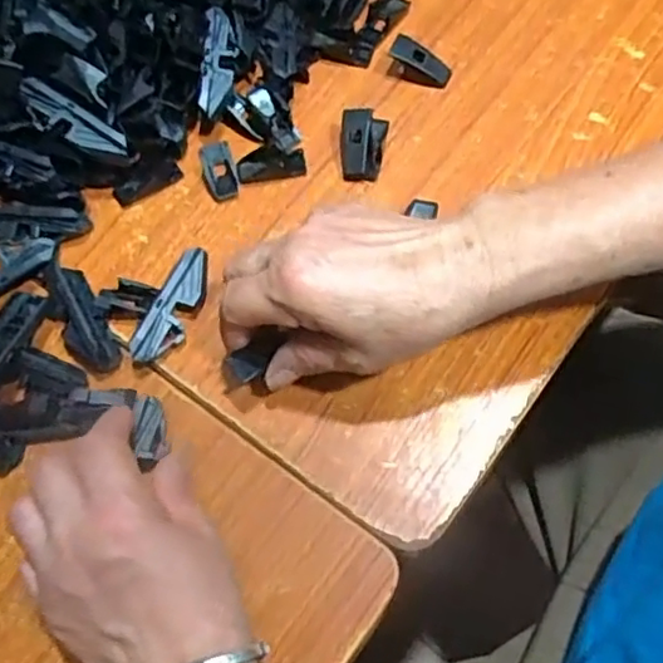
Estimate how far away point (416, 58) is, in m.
0.450
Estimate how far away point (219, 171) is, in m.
0.441
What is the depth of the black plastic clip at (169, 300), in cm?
40.6
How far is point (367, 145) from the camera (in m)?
0.425
